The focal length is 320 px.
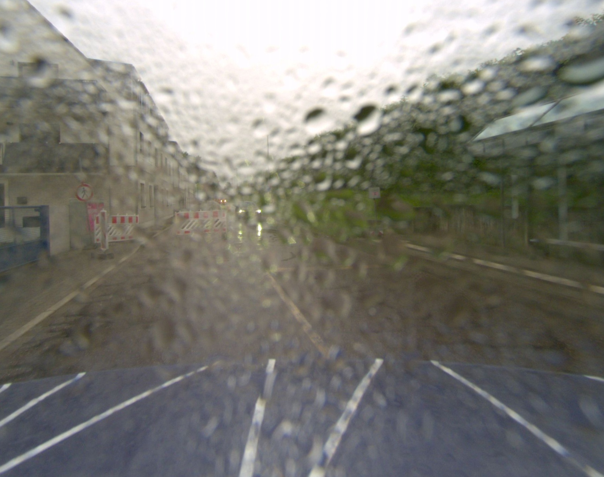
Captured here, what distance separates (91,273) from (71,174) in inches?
340

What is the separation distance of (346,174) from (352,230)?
28.9 ft

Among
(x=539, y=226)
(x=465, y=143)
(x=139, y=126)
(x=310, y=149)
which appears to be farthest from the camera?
(x=310, y=149)

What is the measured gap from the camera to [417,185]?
14335mm

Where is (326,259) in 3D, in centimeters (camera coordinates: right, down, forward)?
(65, 54, 909)

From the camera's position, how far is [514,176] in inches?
399

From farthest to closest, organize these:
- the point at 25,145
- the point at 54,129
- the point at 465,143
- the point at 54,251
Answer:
the point at 54,129 > the point at 25,145 > the point at 465,143 > the point at 54,251

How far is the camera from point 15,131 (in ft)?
43.6

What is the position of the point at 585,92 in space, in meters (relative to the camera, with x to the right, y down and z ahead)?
(6.62, -3.48, 7.77)

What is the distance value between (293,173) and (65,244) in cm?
2588

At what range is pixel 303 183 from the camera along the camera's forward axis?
99.3 feet

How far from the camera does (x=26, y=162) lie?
12274 mm

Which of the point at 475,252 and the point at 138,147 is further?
the point at 138,147

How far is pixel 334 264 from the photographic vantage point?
824 centimetres

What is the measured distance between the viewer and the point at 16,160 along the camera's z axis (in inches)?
481

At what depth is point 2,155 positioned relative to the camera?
13.3 m

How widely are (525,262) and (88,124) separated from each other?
17.7 meters

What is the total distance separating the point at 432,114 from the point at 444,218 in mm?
4199

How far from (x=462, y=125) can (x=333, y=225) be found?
6.30 m

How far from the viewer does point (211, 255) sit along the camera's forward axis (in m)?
9.33

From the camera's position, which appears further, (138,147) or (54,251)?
(138,147)

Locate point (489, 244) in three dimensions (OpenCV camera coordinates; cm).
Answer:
(506, 10, 929)

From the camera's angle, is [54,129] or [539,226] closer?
[539,226]
